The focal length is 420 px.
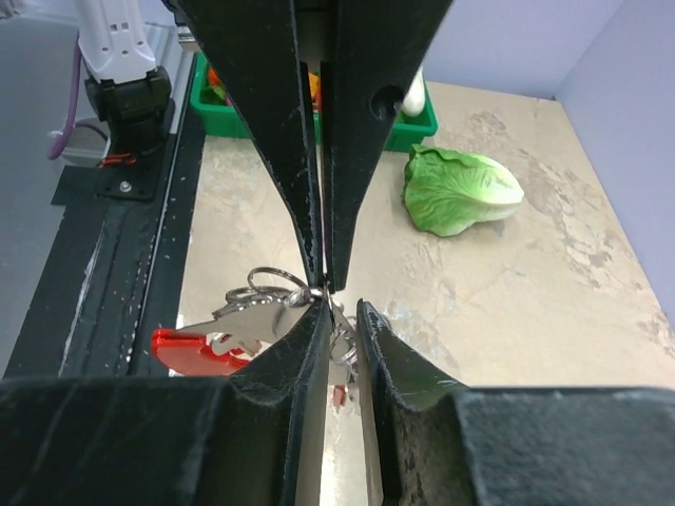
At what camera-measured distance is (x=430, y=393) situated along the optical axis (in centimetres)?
7.2

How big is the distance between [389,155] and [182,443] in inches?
26.92

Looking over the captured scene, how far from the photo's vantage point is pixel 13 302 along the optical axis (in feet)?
1.453

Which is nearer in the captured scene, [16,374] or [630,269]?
[16,374]

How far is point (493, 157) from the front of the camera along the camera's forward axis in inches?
29.15

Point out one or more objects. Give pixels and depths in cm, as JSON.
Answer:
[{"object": "green lettuce leaf", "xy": [462, 190], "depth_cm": 57.3}, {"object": "keys", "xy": [246, 312], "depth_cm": 15.7}, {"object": "red fob", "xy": [190, 353], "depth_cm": 17.6}]

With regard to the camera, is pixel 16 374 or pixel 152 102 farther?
pixel 152 102

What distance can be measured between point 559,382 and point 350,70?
561mm

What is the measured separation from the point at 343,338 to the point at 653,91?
78.9 centimetres

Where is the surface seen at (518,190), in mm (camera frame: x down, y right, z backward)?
(-100, 250, -598)

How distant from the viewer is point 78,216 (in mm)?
510

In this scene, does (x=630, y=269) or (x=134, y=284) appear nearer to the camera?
(x=134, y=284)

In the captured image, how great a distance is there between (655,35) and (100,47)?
2.704 feet

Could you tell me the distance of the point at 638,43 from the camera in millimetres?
710

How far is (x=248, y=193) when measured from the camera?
589 millimetres

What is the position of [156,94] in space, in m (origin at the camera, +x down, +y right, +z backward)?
(-0.198, -0.227, -0.494)

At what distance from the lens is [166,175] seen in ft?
1.888

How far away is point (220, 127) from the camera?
0.611 m
